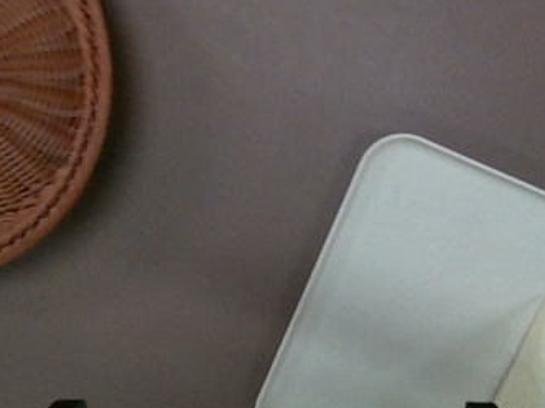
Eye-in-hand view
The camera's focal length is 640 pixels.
Estimate depth: the spot at x=346, y=382.
[a] 698 millimetres [b] 491 millimetres
Answer: b
Checking: how far is the spot at x=284, y=166 from the spot at x=145, y=339?
[a] 177 millimetres [b] 39 millimetres [c] 83 millimetres
Answer: a
Is the spot at x=221, y=143 nearer than 1000 millimetres to the camera or not?
[a] No [b] Yes
Answer: b
Compute the depth of the spot at x=432, y=81 in camera coordinates.
[a] 465 millimetres [b] 315 millimetres
Answer: a
